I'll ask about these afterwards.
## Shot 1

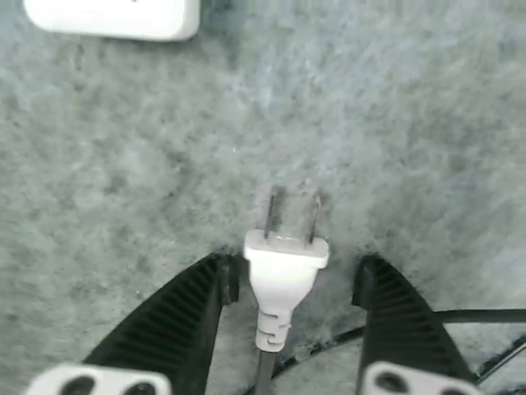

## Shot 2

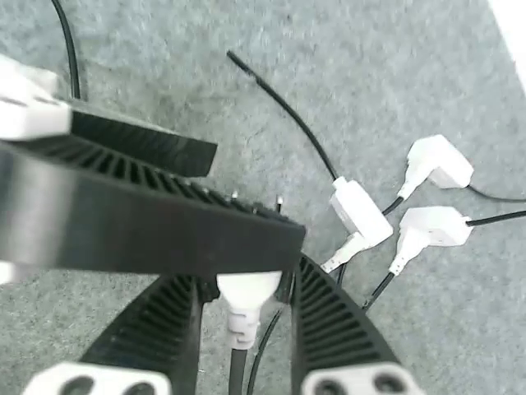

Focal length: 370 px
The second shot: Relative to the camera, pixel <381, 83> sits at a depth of 316 mm.
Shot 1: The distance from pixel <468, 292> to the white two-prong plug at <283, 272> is 64 mm.
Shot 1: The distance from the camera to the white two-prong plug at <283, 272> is 107 mm.
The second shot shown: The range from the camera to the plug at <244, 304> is 114 mm.
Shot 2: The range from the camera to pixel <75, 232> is 69 mm.
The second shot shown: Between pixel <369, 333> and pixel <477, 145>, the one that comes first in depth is pixel <369, 333>.
